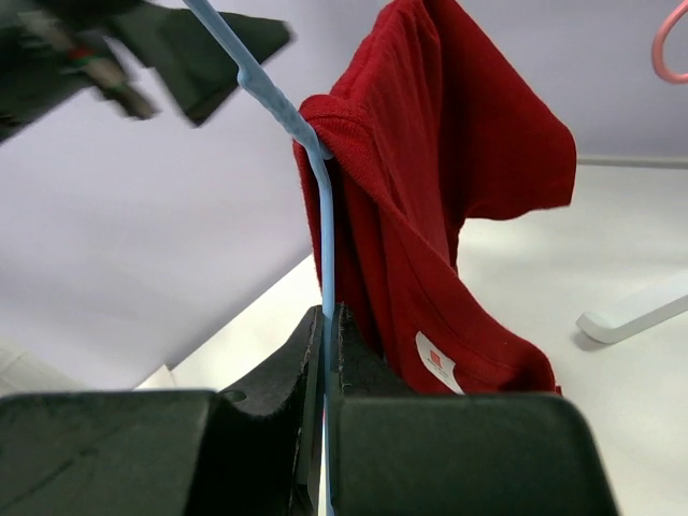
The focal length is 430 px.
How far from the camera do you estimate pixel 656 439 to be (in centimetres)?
33.0

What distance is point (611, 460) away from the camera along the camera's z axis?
0.33m

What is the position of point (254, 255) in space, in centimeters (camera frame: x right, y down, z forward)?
(-17.7, -1.1, 82.1)

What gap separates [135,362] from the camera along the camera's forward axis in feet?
2.46

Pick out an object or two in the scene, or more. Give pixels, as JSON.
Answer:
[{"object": "hanger", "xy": [282, 108]}, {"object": "t-shirt", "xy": [452, 140]}]

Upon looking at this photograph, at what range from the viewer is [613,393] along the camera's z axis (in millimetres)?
372

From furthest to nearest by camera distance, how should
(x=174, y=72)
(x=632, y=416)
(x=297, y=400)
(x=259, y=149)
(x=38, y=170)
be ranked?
1. (x=259, y=149)
2. (x=38, y=170)
3. (x=632, y=416)
4. (x=174, y=72)
5. (x=297, y=400)

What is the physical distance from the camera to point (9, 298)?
63.0 cm

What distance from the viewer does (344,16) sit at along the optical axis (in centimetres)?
81.1

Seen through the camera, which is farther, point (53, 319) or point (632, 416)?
point (53, 319)

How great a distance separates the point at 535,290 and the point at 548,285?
0.63 inches

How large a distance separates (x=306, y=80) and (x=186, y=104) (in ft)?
2.03

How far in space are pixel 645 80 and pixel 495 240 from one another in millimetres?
285

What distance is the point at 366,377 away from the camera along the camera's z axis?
0.278 feet

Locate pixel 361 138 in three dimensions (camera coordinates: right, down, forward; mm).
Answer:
(5, -42, 146)

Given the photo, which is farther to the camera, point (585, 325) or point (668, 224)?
point (668, 224)

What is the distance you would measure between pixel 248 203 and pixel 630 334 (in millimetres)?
625

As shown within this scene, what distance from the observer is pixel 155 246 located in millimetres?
723
